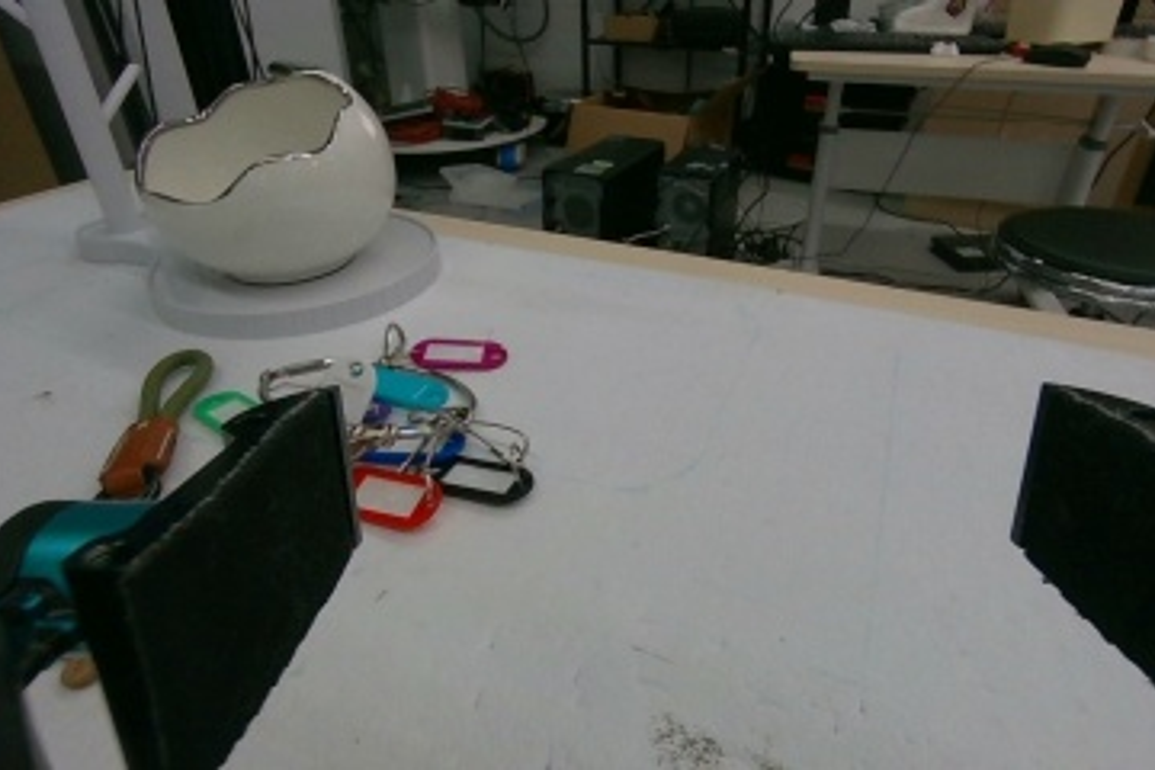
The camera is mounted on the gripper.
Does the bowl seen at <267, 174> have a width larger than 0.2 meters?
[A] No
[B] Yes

A

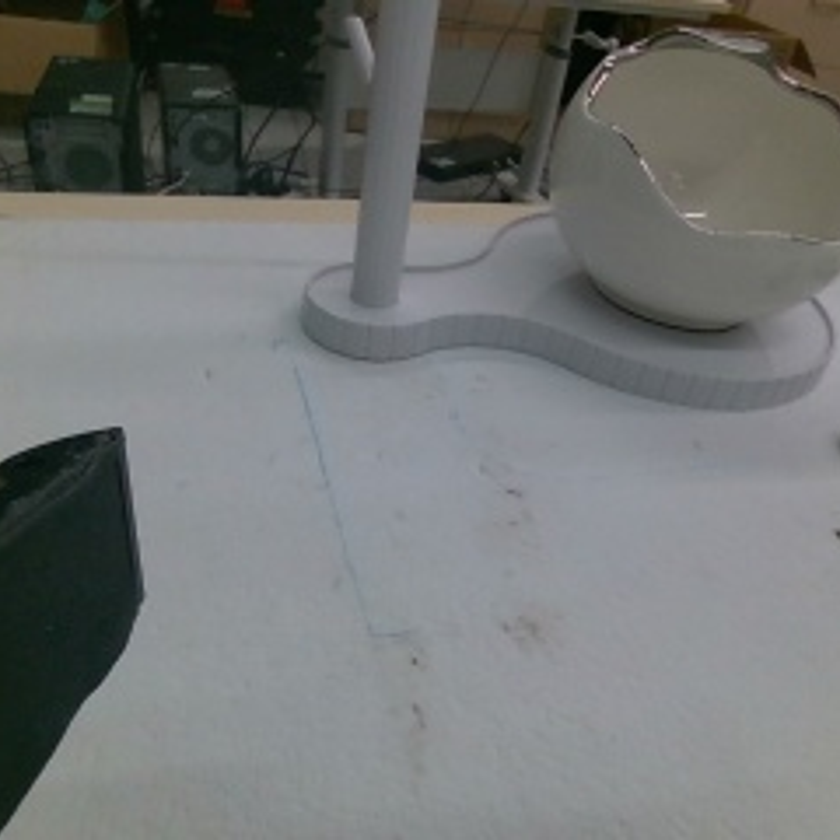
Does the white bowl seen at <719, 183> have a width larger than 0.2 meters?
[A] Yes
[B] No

B

